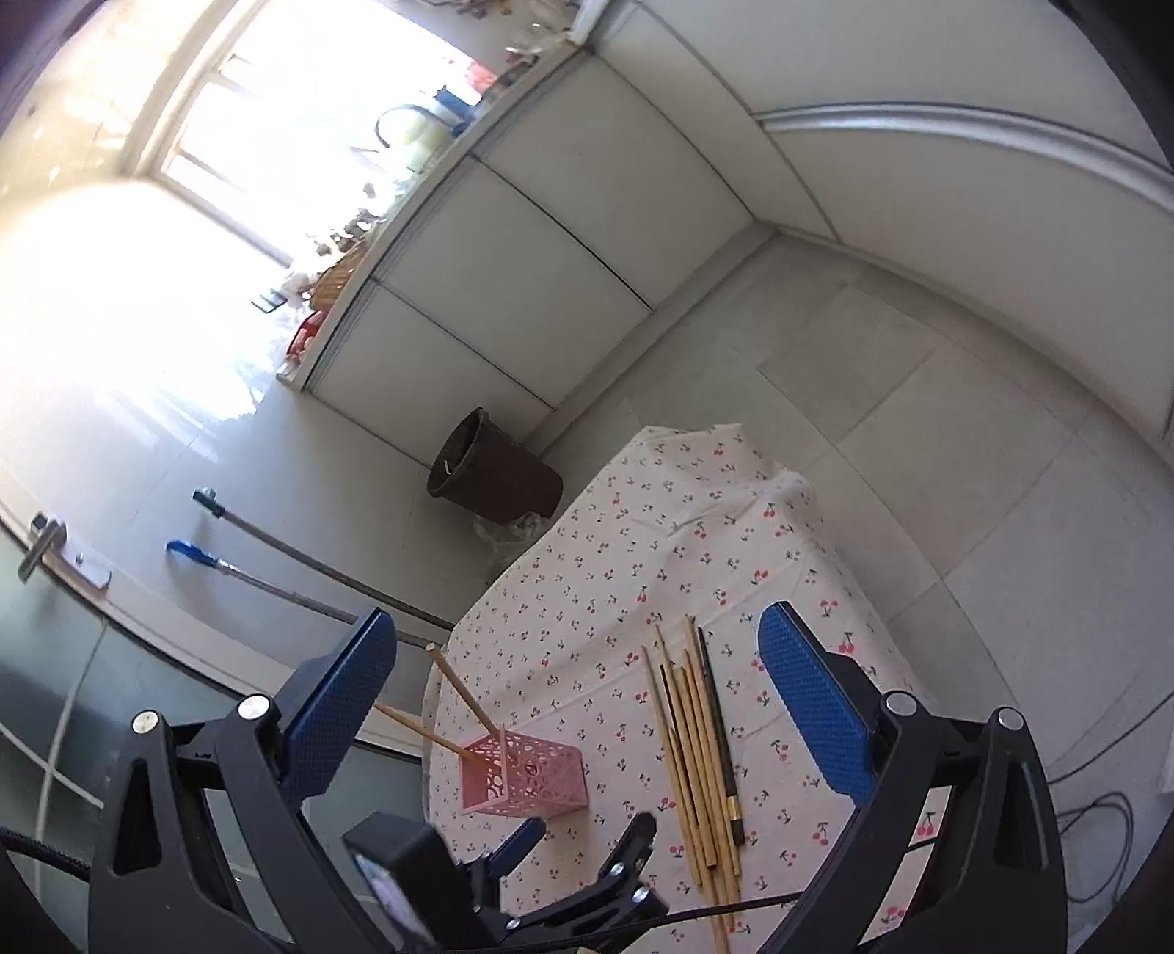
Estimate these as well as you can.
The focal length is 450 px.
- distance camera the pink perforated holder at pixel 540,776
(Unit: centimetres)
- The pink perforated holder at pixel 540,776 sits about 34.9 centimetres away.
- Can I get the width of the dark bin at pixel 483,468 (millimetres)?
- 212 millimetres, roughly.
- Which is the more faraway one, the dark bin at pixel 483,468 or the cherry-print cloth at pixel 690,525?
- the dark bin
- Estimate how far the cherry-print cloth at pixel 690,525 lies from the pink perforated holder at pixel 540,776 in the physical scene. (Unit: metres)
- Around 0.289 metres, point to point.
